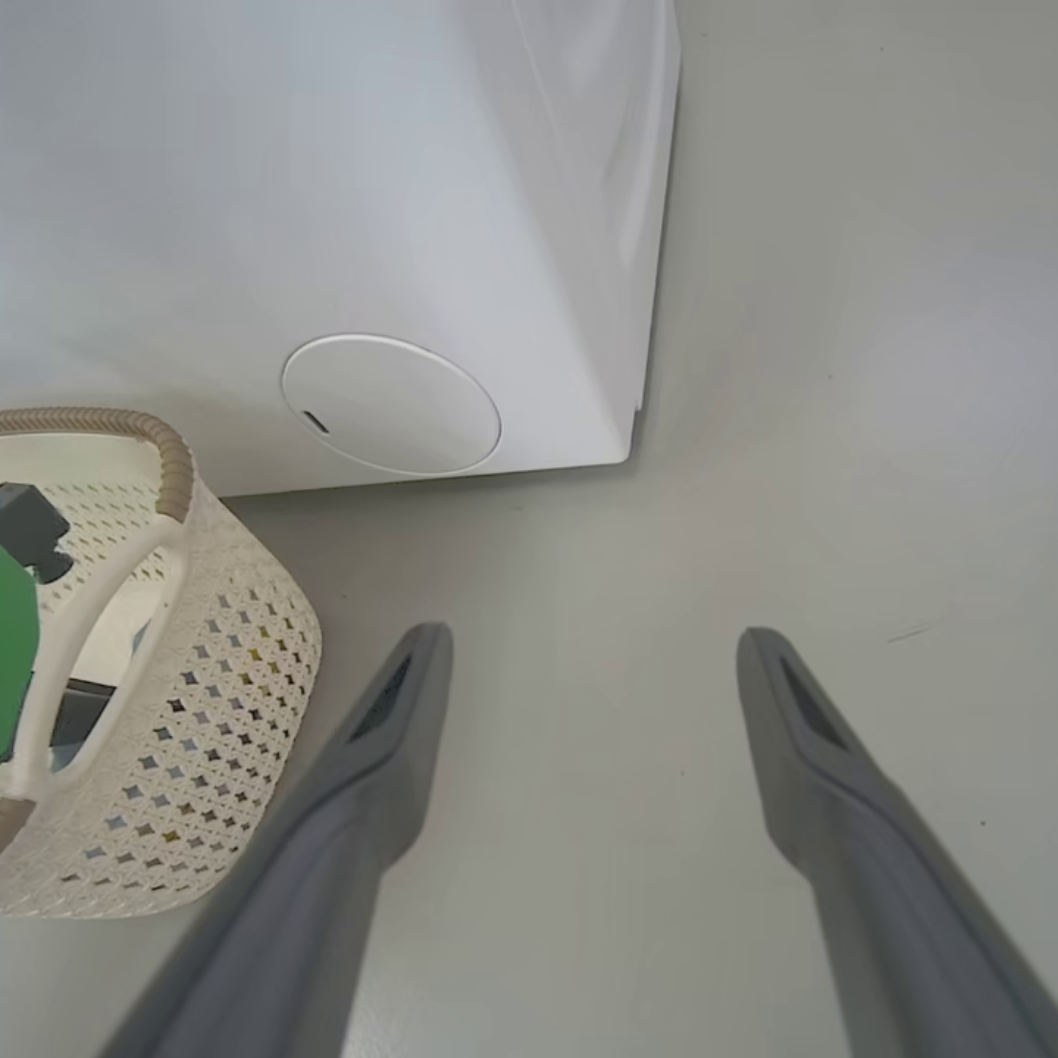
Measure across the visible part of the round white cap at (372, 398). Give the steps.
Actual size ≈ 11.2 cm
Edge pixels: (284, 364), (496, 446)
Size in the image = √((496 - 284)² + (446 - 364)²) = 227 px
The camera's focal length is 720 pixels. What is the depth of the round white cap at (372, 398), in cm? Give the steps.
Depth = focal length × actual size / size in the image = 720 × 11.2 / 227 = 35.5 cm
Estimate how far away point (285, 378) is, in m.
0.35
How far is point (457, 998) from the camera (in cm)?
30.1
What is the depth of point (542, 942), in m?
0.30
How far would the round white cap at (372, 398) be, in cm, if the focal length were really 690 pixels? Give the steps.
Depth = focal length × actual size / size in the image = 690 × 11.2 / 227 = 34.0 cm
